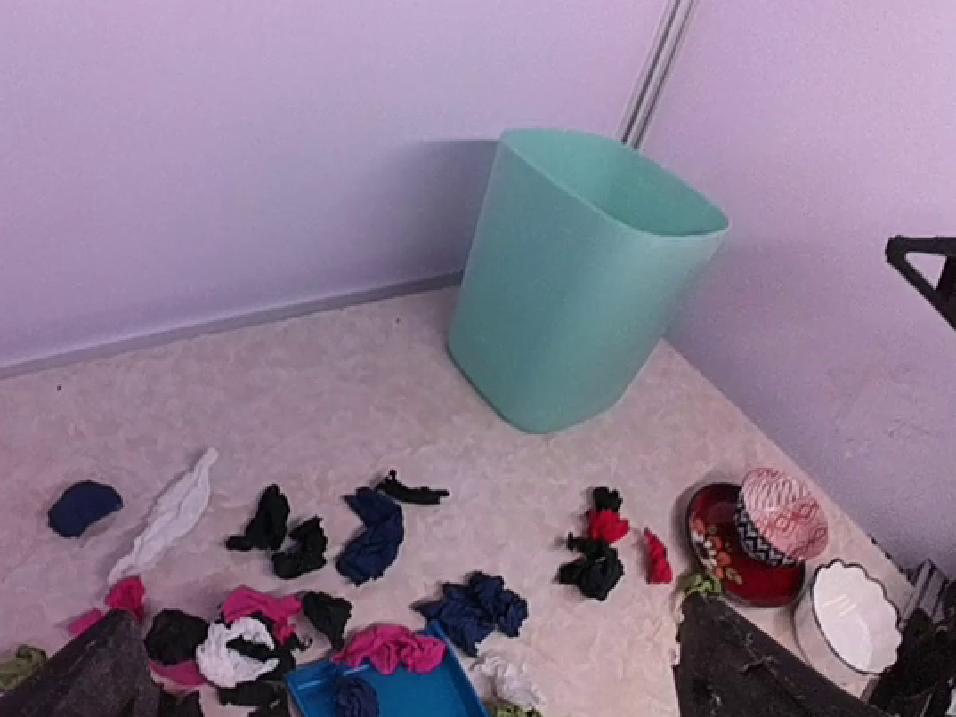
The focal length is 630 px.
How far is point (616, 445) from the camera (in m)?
0.66
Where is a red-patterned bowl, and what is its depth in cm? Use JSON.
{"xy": [782, 522], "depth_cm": 58.3}
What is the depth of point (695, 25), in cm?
76.9
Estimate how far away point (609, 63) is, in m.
0.78
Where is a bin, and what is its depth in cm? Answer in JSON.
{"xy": [591, 244], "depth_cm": 49.6}
